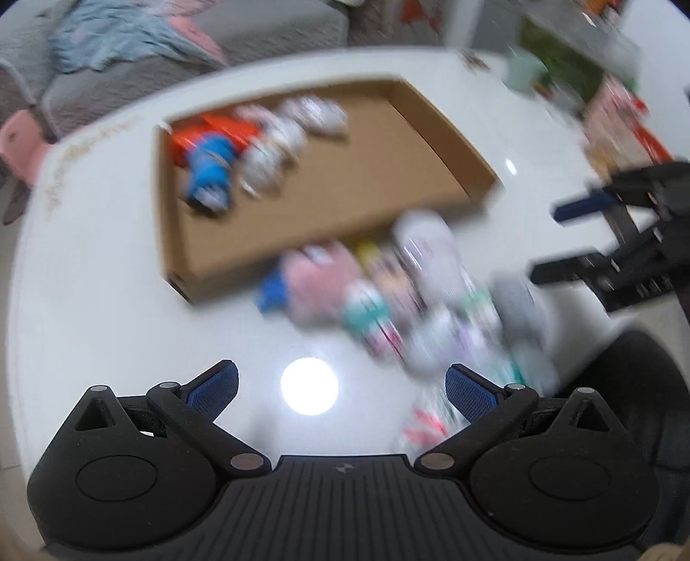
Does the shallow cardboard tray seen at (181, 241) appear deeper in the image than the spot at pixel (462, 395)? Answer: yes
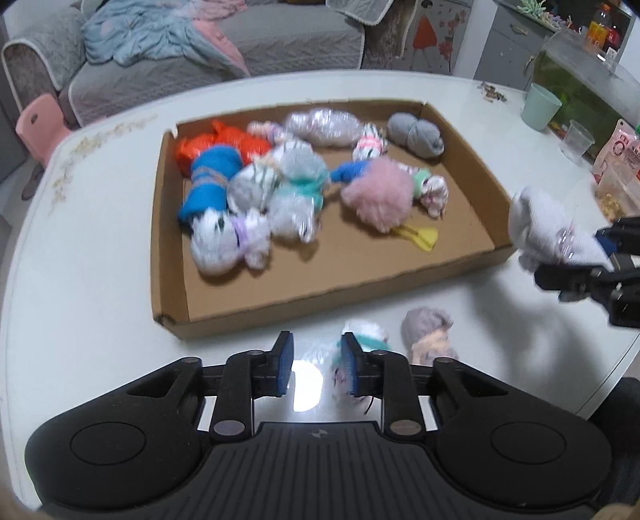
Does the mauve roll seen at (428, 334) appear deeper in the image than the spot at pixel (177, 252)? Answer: no
